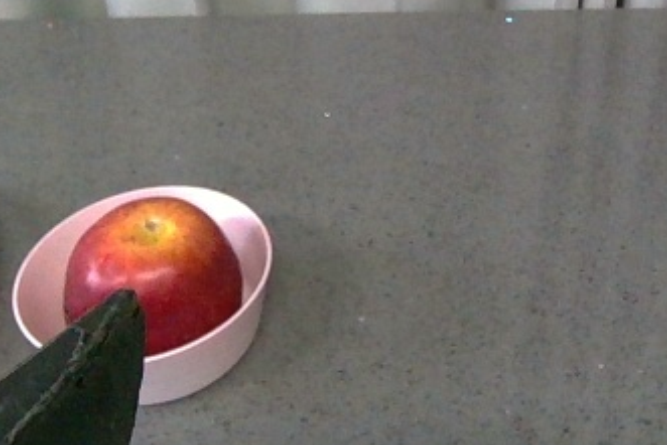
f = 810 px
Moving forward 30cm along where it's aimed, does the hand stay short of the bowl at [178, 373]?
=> No.
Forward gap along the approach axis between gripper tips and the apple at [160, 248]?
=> 20.1cm in the pointing direction.
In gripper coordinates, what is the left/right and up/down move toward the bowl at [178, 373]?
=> Go 11.1cm to the left and 19.9cm down.
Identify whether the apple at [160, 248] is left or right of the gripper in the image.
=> Left, as far as I can tell.
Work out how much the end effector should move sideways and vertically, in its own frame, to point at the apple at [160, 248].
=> You'd move 11.7cm to the left and 14.9cm down.
